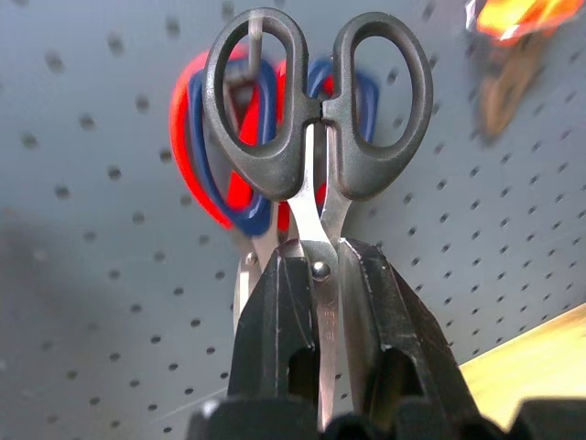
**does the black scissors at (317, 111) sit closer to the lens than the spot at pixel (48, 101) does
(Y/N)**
Y

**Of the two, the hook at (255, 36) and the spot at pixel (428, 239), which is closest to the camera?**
The hook at (255, 36) is closest.

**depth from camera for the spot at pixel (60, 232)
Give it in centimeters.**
The camera is 17.3 centimeters from the spot at pixel (60, 232).

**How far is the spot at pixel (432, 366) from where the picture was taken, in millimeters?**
The depth is 64 millimeters.

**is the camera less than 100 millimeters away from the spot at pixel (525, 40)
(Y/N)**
N

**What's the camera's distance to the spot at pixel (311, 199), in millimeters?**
Approximately 103 millimeters.

